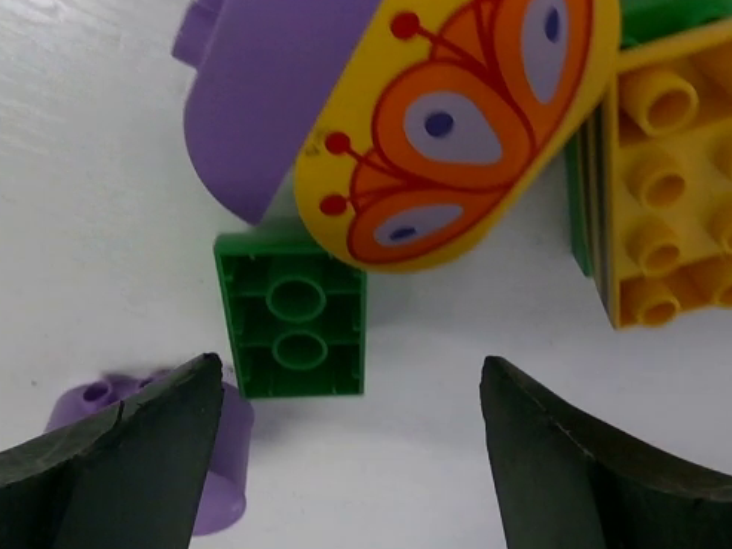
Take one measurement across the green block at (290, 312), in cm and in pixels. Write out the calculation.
Actual size ≈ 3.1 cm
Opposite edges: (225, 315), (363, 310)
Apparent size = sqrt((363 - 225)^2 + (315 - 310)^2) = 138 px
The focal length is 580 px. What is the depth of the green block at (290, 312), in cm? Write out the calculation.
Distance from the camera = focal length * actual size / apparent size = 580 * 3.1 / 138 = 13.0 cm
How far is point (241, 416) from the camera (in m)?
0.175
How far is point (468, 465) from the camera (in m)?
0.216
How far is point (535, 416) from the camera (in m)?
0.099
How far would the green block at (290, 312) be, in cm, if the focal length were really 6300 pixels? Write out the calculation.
Distance from the camera = focal length * actual size / apparent size = 6300 * 3.1 / 138 = 141.5 cm
